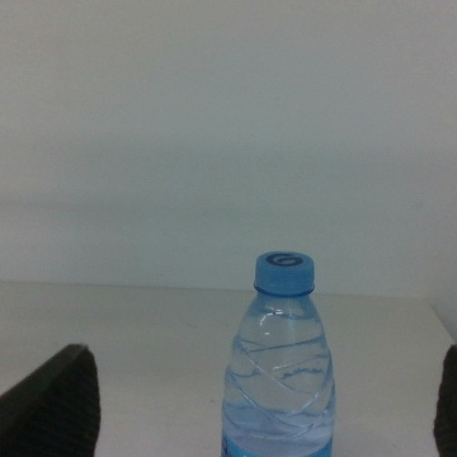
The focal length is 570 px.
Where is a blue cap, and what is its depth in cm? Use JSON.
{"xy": [283, 279], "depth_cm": 29.9}
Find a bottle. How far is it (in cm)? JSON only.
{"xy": [281, 386], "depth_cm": 29.9}
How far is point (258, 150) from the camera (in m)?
0.60
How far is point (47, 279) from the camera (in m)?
0.67
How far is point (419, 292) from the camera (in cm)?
65.0
